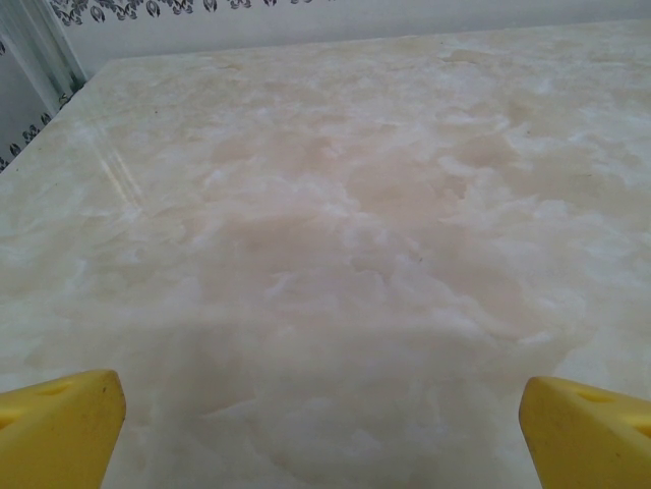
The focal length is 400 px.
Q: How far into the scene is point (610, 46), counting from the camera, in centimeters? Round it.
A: about 34 cm
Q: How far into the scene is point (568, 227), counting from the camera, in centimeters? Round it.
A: about 21 cm
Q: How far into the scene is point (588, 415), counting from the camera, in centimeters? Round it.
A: about 7 cm
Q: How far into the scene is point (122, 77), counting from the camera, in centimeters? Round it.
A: about 40 cm
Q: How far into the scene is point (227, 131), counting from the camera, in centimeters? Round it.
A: about 31 cm
